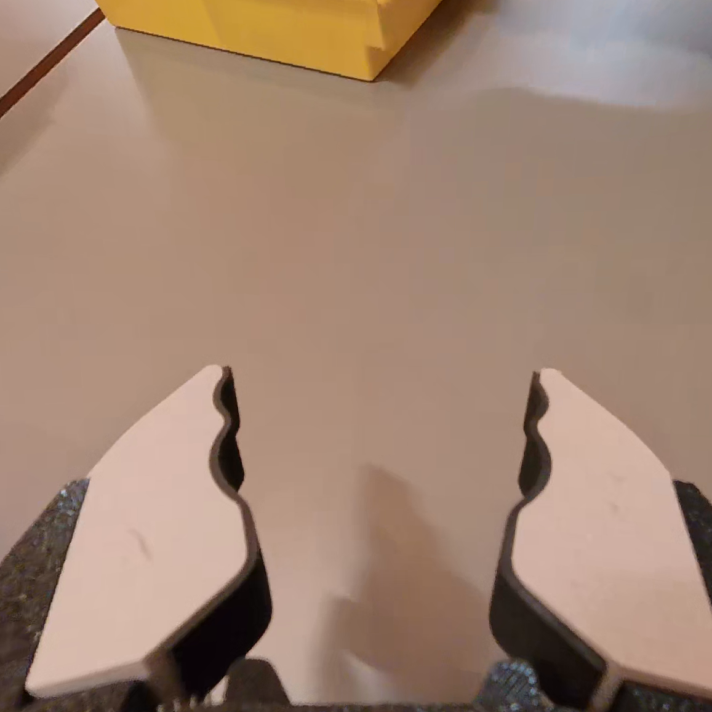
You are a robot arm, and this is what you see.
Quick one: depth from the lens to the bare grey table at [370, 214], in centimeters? 29.4
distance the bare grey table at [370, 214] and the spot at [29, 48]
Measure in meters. 0.385
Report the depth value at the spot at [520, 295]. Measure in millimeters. 243
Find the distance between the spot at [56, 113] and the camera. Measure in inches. 16.2
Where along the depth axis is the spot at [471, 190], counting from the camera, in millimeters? 289
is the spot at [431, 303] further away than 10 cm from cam Yes
